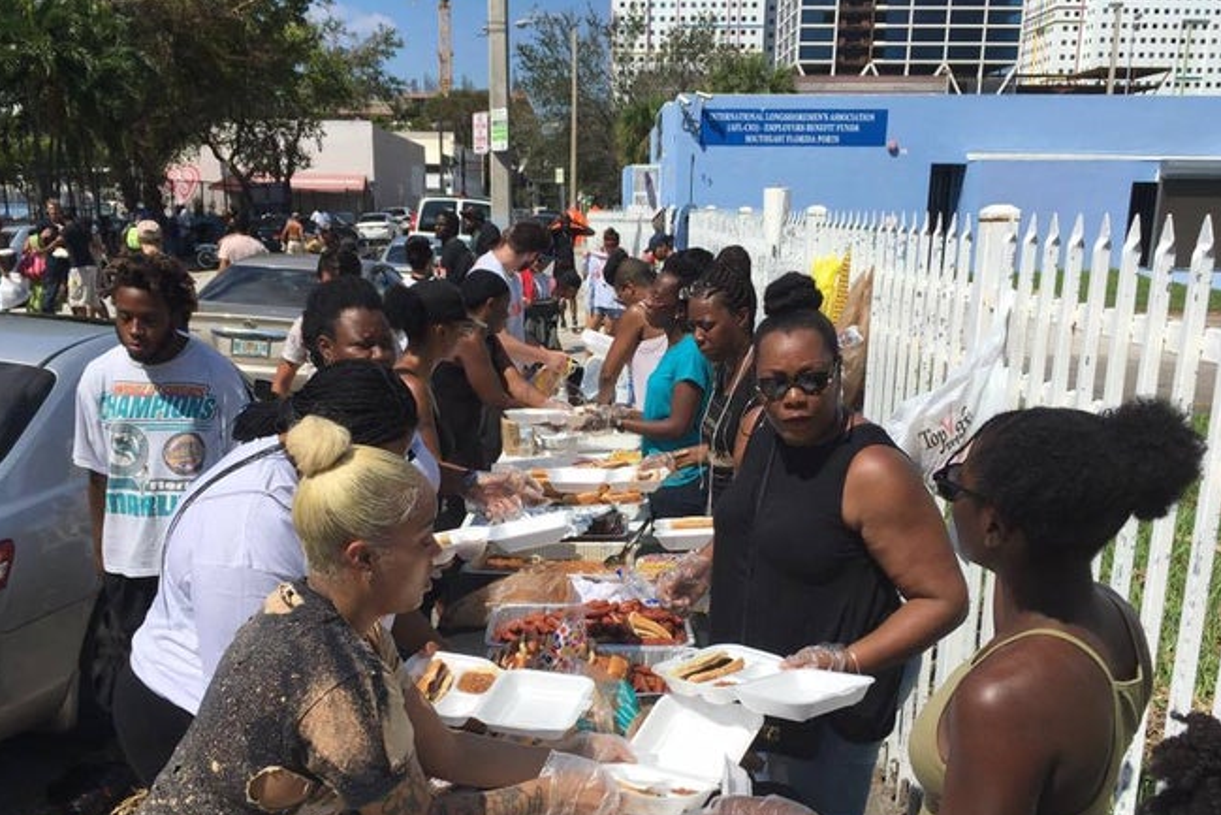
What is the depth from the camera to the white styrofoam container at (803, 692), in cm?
253.5
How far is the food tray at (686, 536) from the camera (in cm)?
441.0
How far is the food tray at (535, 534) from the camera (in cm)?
432.0
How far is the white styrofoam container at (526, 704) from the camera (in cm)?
282.2
